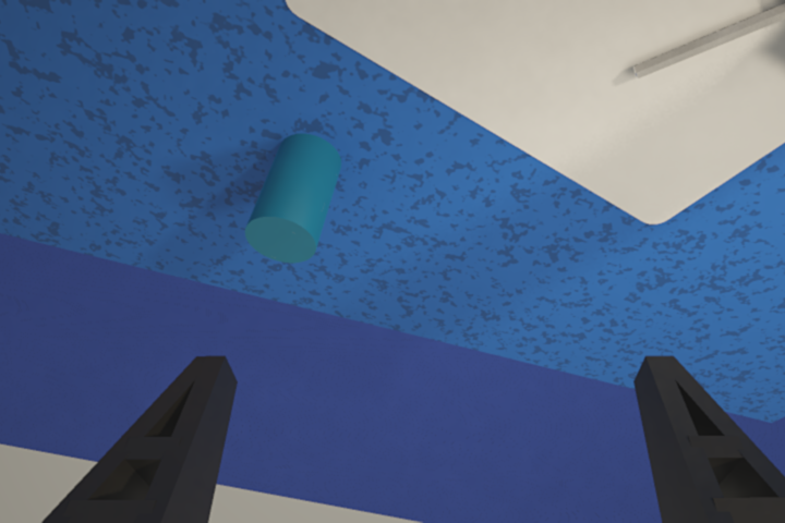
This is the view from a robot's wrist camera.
What's the sideways correction so the jaws line up with the spot at (212, 146)? Round it.
=> 16 centimeters left
The cylinder at (294, 199) sideways from the fingers: how far? Round it.
=> 9 centimeters left
What forward advance puts the fingertips level with the hex key at (723, 36)? Round it.
=> 24 centimeters
Am I to the right of the hex key at (723, 36), meaning I should slide left? True or false?
=> false
Say whether the spot at (397, 160) is left of the gripper. True or false?
=> true
